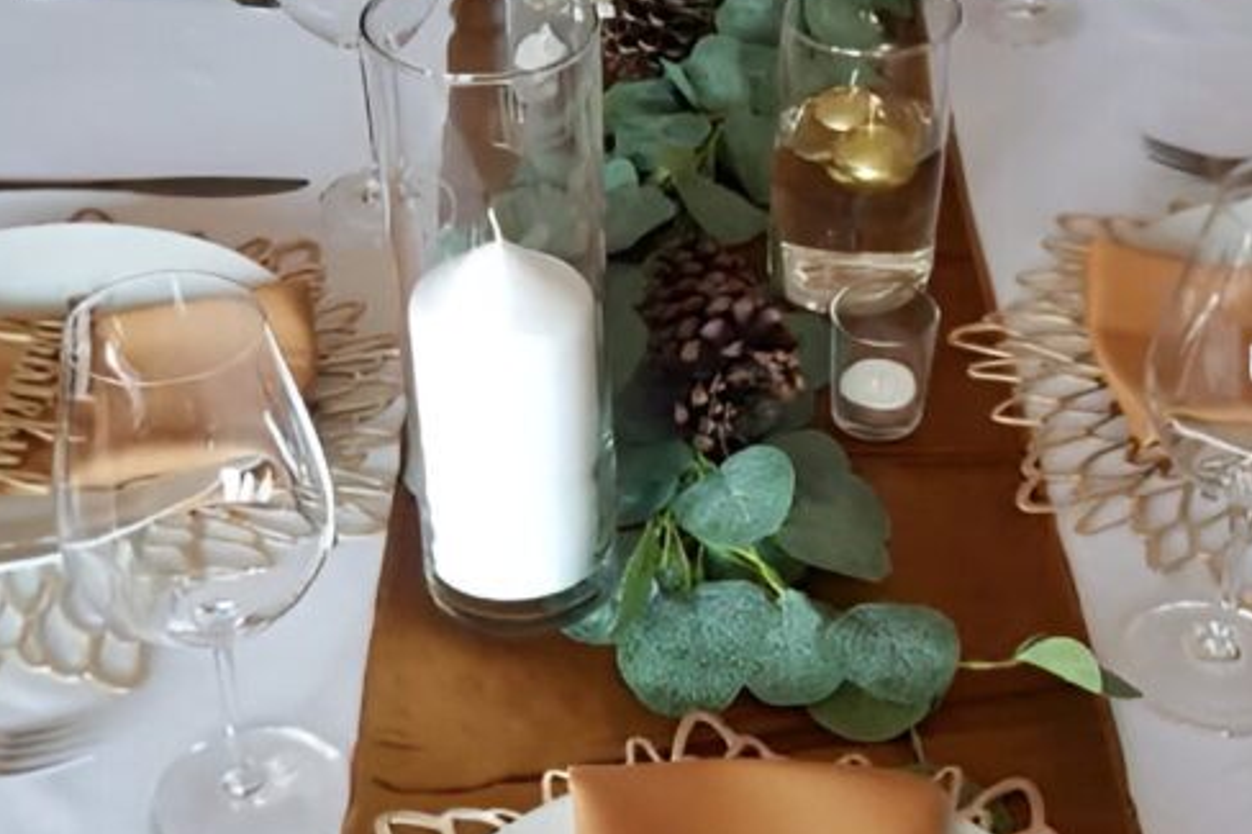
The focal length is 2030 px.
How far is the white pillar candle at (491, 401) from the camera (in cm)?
71.1
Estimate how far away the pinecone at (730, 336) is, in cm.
80.0
